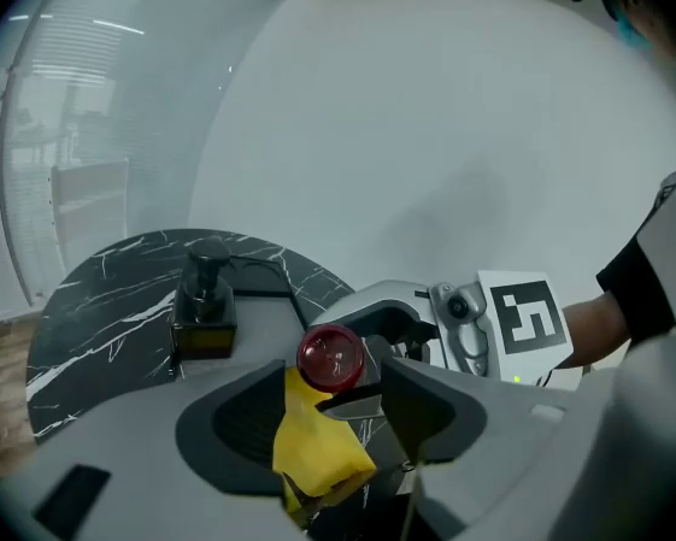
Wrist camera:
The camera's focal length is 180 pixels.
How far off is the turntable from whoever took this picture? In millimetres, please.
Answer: I don't see any turntable in this image.
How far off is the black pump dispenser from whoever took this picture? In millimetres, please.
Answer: In this image, the depth of the black pump dispenser is roughly 153 millimetres.
